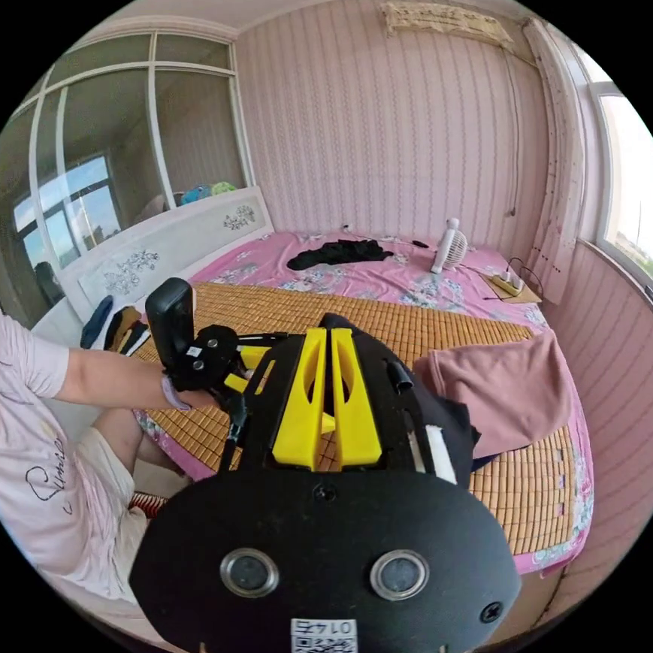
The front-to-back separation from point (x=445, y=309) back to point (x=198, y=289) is 32.9 cm.
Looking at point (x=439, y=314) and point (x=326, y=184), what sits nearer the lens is point (x=439, y=314).
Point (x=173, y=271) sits 109.3 cm from the camera.
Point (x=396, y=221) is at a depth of 145.5 cm.
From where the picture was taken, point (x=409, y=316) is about 73.9 cm away.
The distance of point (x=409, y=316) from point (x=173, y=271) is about 134.2 cm.
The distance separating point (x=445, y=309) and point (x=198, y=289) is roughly 126.0 cm.
